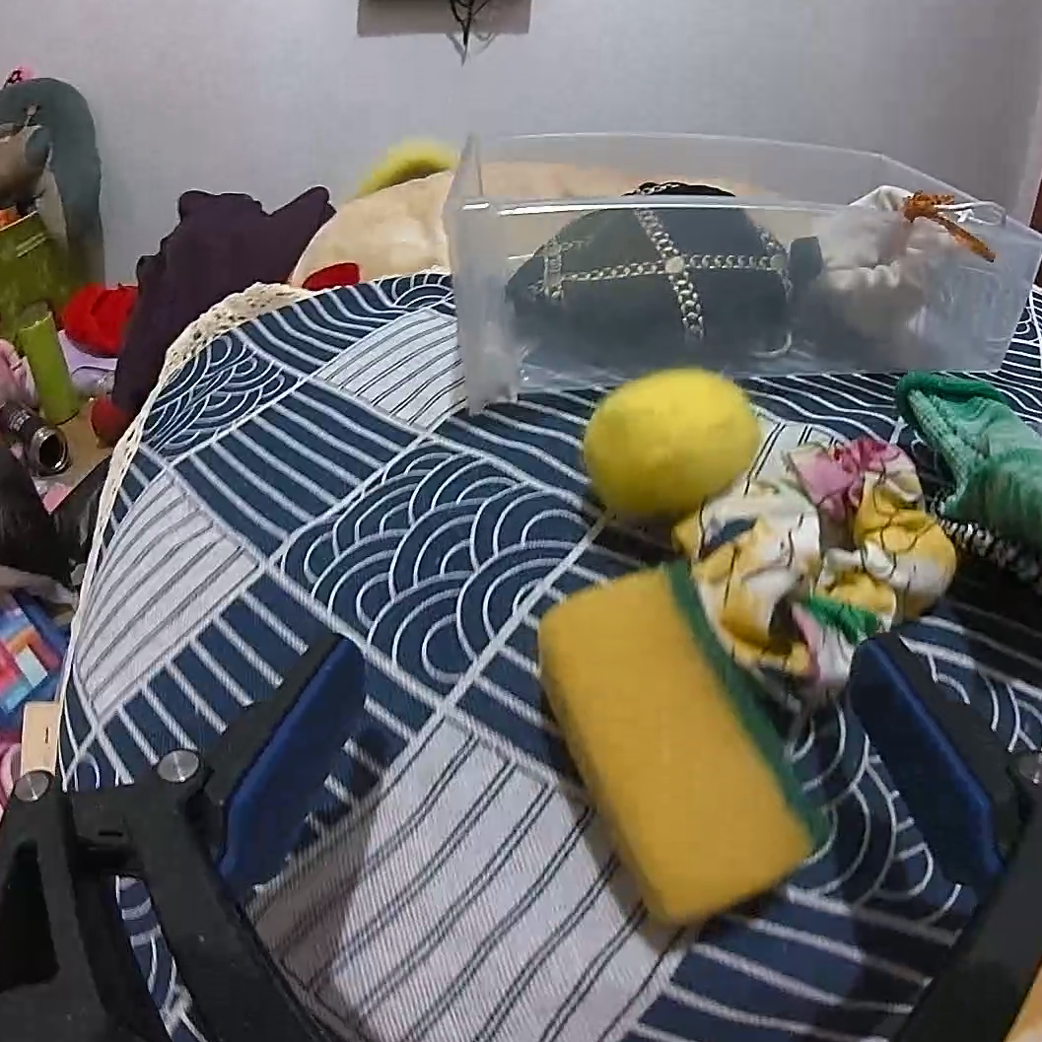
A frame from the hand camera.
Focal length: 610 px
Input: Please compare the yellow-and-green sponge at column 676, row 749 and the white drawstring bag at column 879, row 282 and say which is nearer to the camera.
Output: The nearer one is the yellow-and-green sponge.
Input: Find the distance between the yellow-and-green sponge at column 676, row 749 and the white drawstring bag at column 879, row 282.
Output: That's roughly 188 millimetres.
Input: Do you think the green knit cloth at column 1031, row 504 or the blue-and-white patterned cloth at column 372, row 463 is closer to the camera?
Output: The green knit cloth is the nearer one.
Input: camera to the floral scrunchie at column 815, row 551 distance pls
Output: I'd estimate 129 millimetres.
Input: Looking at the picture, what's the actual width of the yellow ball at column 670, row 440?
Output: That'd be about 49 millimetres.
